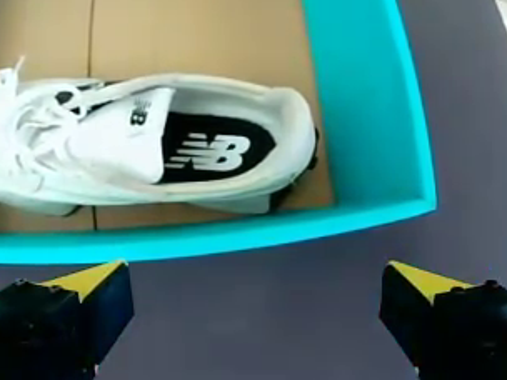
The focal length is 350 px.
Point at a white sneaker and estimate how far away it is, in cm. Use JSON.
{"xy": [214, 142], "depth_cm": 25.4}
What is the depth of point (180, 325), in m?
0.268
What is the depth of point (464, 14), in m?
0.386
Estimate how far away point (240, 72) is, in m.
0.312
